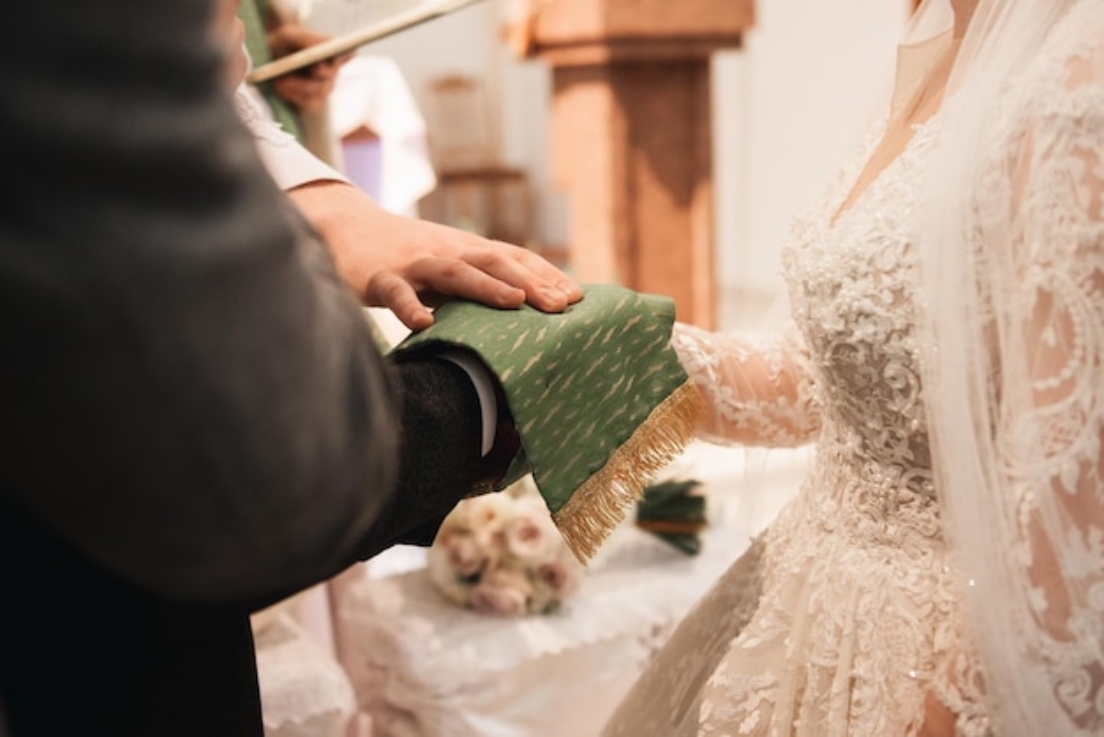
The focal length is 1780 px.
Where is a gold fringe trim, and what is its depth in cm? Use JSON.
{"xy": [628, 473], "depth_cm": 125.8}
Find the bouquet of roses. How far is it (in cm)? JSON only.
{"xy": [503, 556], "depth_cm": 223.2}
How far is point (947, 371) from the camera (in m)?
1.24
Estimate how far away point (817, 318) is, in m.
1.38
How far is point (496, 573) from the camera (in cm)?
220.6
